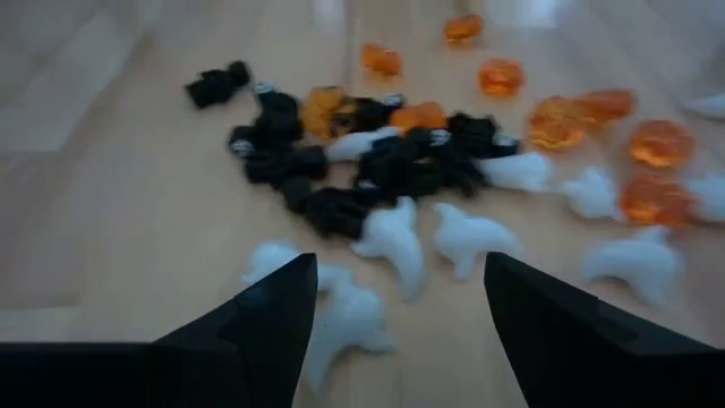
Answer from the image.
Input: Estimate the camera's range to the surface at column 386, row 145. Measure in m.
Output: 0.141 m
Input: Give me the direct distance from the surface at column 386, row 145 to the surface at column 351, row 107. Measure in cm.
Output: 3.2 cm
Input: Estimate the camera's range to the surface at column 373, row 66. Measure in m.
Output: 0.200 m
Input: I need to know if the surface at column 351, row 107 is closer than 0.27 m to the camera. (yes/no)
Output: yes
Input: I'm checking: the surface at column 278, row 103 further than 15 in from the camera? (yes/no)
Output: no
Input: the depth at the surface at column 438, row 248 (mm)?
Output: 128 mm
